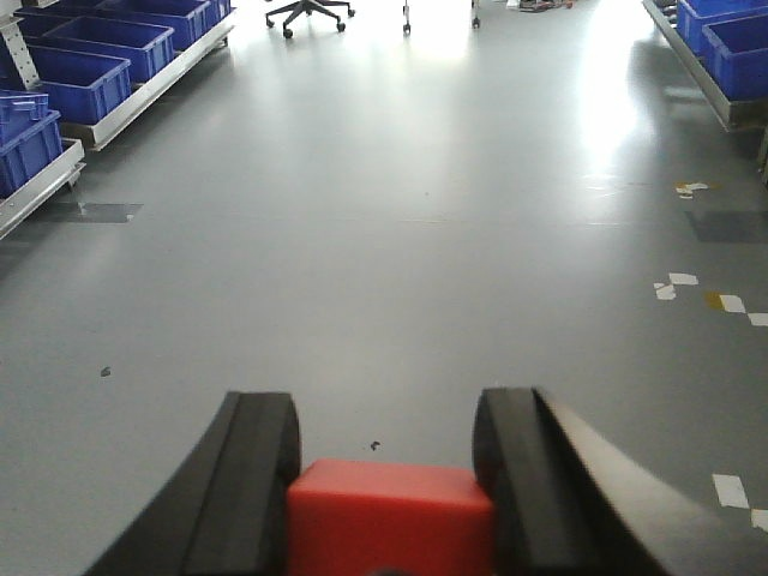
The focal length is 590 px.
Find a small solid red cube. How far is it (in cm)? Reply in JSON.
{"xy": [364, 519], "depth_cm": 9.6}
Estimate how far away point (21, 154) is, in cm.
194.4
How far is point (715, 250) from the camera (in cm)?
173.2
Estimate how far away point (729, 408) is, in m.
1.29
